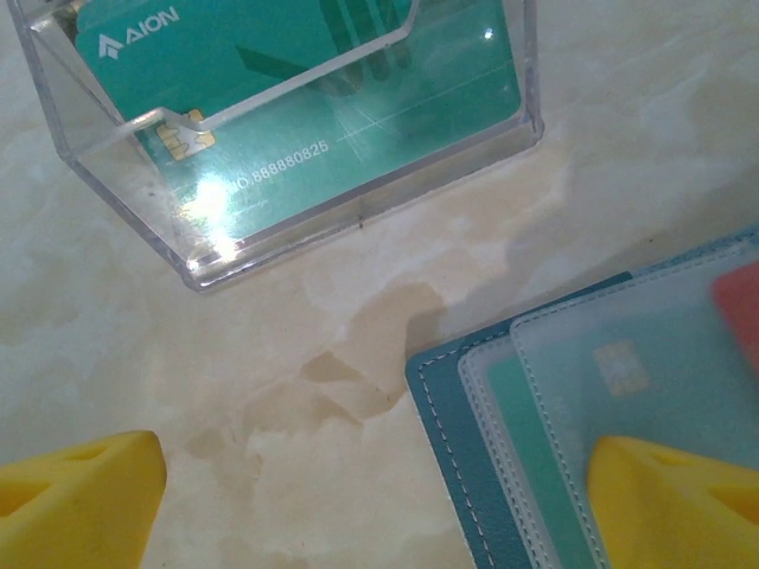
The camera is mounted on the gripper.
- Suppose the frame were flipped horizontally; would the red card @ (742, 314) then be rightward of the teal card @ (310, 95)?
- no
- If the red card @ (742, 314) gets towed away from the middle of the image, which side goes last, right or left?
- left
